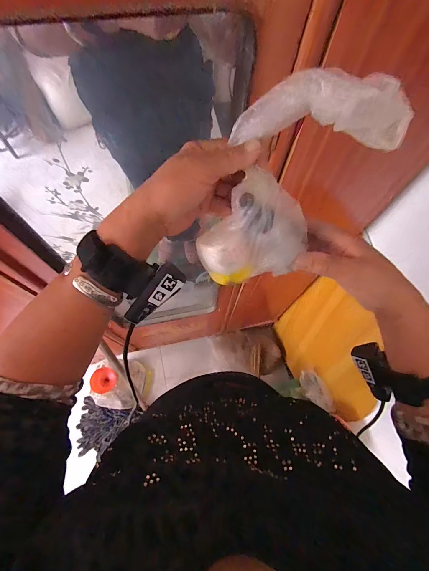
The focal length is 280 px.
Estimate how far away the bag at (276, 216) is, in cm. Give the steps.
Opposite edges: (391, 75), (213, 280)
Real size ≈ 25.6 cm
Size in pixels = sqrt((391 - 213)^2 + (280 - 75)^2) = 271 px
Distance from the camera = focal length * real size / size in pixels = 280 * 25.6 / 271 = 26.5 cm
